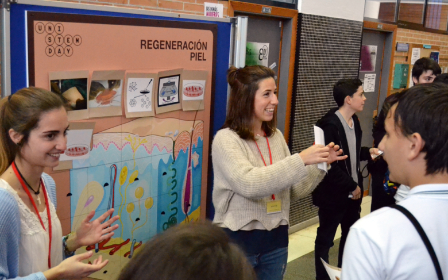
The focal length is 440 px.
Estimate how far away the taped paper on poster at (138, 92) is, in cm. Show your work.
Edges: (139, 72), (139, 117)
True size ≈ 26.3 cm
Size in pixels = 117 - 72 = 45 px
Depth = focal length · true size / size in pixels = 440 · 26.3 / 45 = 257.2 cm
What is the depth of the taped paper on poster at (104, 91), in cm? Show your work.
Edges: (106, 70), (106, 116)
True size ≈ 25.8 cm
Size in pixels = 116 - 70 = 46 px
Depth = focal length · true size / size in pixels = 440 · 25.8 / 46 = 246.8 cm
